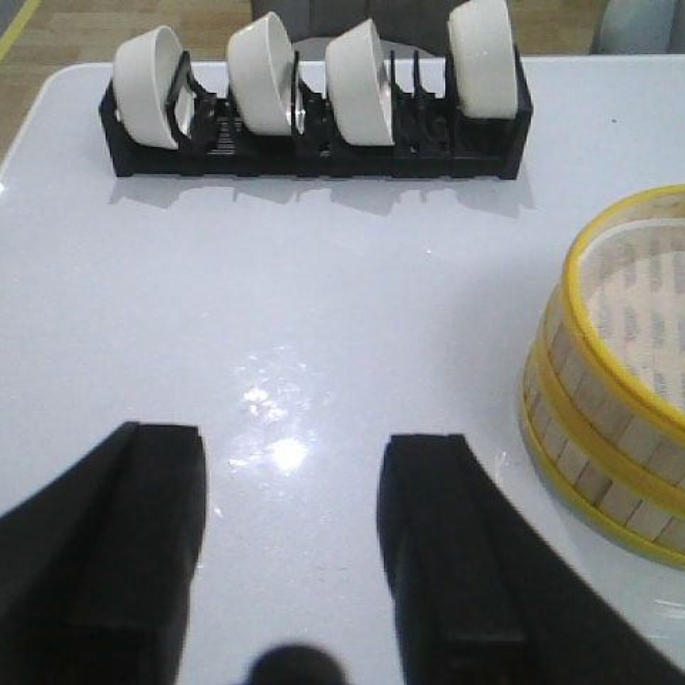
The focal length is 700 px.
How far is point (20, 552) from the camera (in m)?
0.075
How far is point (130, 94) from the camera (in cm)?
65.5
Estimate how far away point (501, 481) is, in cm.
47.6
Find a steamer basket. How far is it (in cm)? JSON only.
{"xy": [635, 410], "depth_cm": 36.9}
